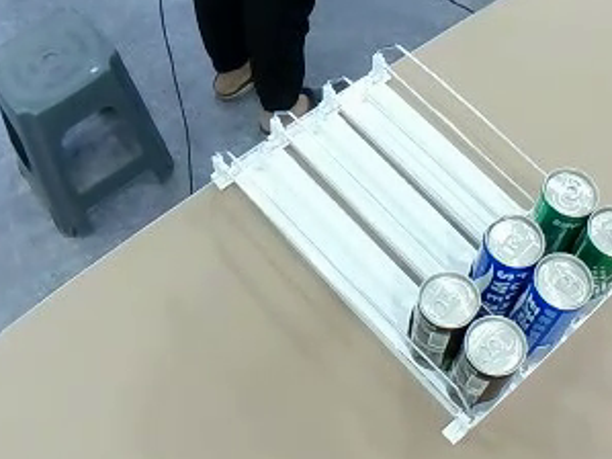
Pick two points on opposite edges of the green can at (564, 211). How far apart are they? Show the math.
Real size ~ 4.7 cm
Opposite edges: (536, 202), (587, 220)
Size in the image = sqrt((587 - 536)**2 + (220 - 202)**2) = 54 px
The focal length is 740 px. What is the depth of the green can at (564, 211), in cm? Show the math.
Depth = focal length * real size / size in the image = 740 * 4.7 / 54 = 64.4 cm
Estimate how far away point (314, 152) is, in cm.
79.5
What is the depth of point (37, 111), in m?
1.36
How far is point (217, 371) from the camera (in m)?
0.68
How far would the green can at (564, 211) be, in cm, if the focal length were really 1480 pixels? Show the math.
Depth = focal length * real size / size in the image = 1480 * 4.7 / 54 = 128.8 cm
